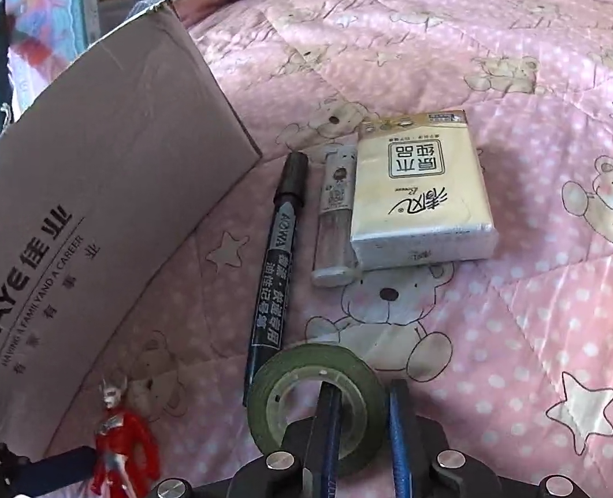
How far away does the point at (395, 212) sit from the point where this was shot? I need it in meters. Roughly 0.130 m.
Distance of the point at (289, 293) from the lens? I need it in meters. About 0.156 m.
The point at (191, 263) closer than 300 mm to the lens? yes
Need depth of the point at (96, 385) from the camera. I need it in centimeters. Estimated at 17.7 cm.
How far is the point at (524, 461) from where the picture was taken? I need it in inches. About 3.3 in.
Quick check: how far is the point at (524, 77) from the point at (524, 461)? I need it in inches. roughly 8.8 in
